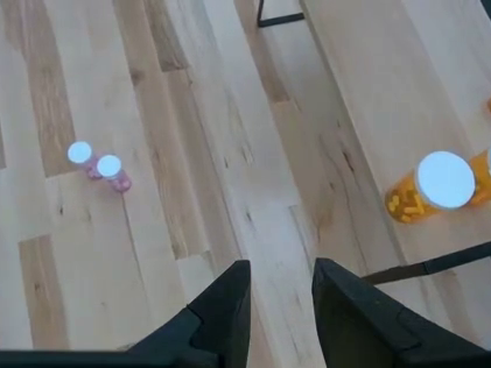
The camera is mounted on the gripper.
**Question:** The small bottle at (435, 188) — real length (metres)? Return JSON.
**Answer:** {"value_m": 0.075}

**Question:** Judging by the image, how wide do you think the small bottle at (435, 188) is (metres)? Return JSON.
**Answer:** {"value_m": 0.039}

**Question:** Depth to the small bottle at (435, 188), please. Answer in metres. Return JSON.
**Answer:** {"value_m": 0.280}

